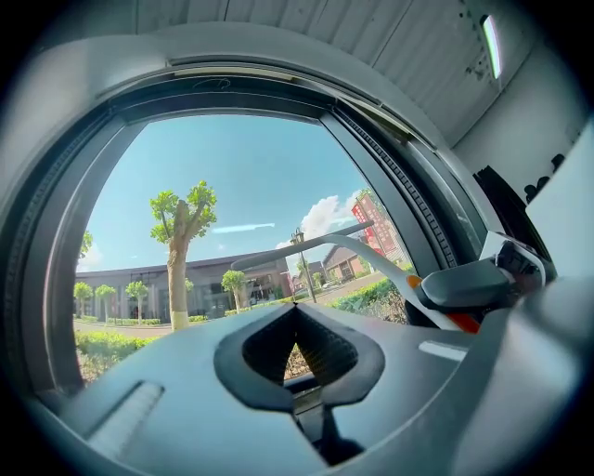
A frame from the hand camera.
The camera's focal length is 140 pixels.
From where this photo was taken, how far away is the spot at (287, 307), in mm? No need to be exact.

94 millimetres

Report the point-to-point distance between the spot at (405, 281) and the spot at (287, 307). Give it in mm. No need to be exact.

90 millimetres

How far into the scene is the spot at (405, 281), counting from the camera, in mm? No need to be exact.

88 millimetres

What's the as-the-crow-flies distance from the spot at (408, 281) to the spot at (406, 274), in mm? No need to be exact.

6 millimetres

